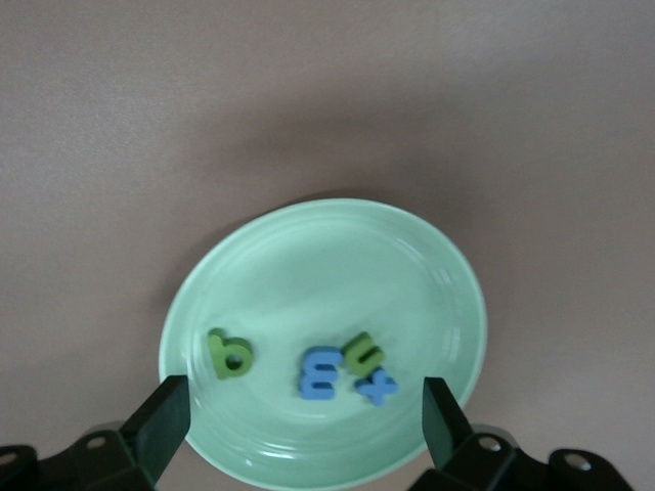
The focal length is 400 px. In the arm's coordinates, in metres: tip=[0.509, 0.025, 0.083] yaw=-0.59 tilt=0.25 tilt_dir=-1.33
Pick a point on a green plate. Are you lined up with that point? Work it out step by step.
Green plate: at (328, 307)
Where the gripper would land: (287, 312)
Offset right in the picture: about 0.026 m
Offset up in the picture: about 0.001 m
Picture right, in the arm's axes = (cos(yaw), sin(yaw)) = (cos(-0.59), sin(-0.59)) = (0.831, -0.556)
Picture up, in the arm's axes = (-sin(yaw), cos(yaw)) = (0.556, 0.831)
Move = offset right * picture right + offset up * picture up = 0.026 * (0.831, -0.556) + 0.001 * (0.556, 0.831) = (0.022, -0.014) m
New position = tip + move = (0.509, 0.025) + (0.022, -0.014) = (0.531, 0.011) m
Distance to move = sqrt(0.022^2 + (-0.014)^2) = 0.026 m
Lined up (within 0.02 m)? 0.026 >= 0.02, so no
